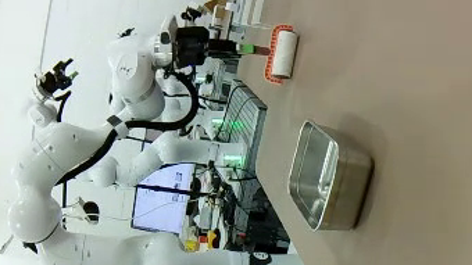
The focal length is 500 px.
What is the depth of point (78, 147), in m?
1.068
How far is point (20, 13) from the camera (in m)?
3.346
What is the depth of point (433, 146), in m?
0.519
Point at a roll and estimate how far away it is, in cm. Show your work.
Position in the image: (288, 39)
Edges: (280, 77), (288, 31)
Size in pixels = sqrt((288 - 280)^2 + (77 - 31)^2) = 47 px
Actual size ≈ 10.7 cm
Depth = focal length * actual size / size in pixels = 500 * 10.7 / 47 = 113.8 cm
